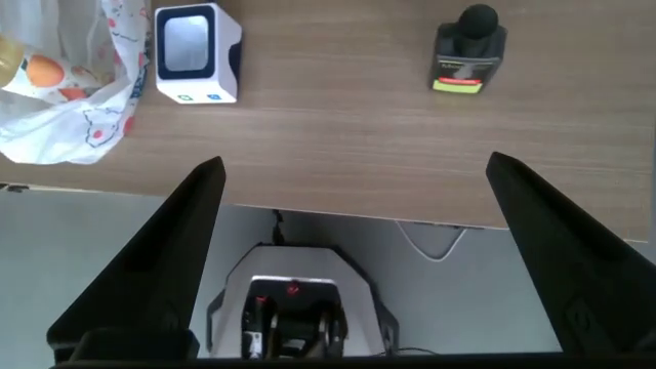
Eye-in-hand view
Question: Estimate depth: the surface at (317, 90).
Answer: It's roughly 44.6 cm from the lens.

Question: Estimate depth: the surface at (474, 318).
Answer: It's roughly 106.4 cm from the lens.

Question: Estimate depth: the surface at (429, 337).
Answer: It's roughly 108.8 cm from the lens.

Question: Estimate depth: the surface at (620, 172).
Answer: It's roughly 36.3 cm from the lens.

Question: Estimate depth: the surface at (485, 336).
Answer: It's roughly 105.3 cm from the lens.

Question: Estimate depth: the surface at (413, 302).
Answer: It's roughly 110.8 cm from the lens.

